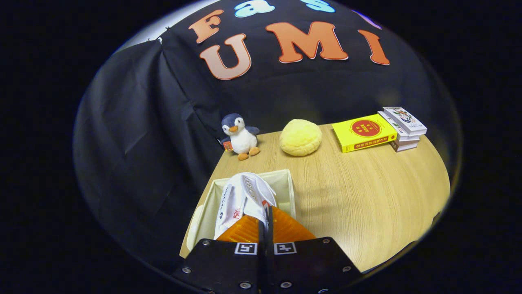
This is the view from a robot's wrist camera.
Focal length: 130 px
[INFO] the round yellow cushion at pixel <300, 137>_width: 15.3 cm
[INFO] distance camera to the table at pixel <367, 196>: 29.6 cm
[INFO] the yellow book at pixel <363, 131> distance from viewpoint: 43.7 cm
